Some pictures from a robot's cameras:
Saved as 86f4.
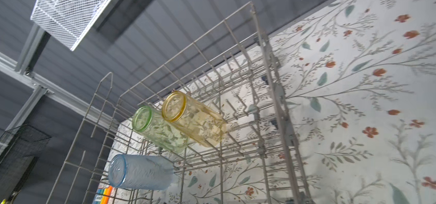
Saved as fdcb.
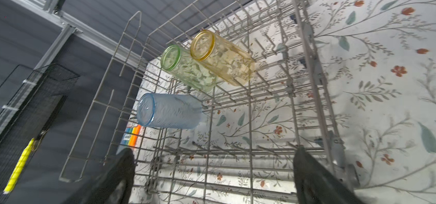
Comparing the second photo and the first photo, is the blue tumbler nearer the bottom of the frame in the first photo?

yes

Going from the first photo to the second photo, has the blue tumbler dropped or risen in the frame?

risen

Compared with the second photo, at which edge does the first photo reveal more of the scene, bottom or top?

top

